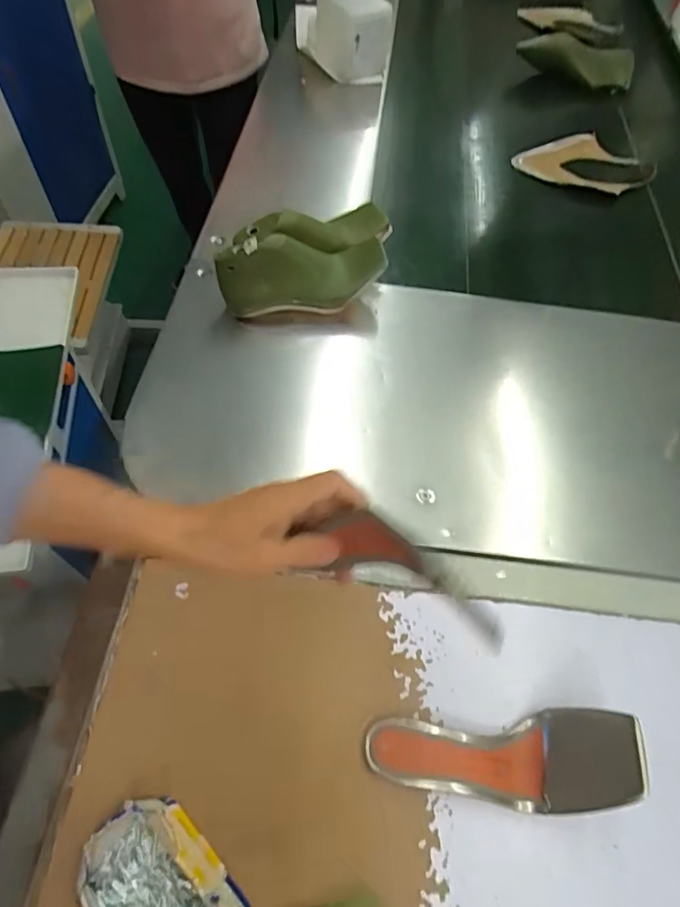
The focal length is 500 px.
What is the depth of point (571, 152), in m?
0.976
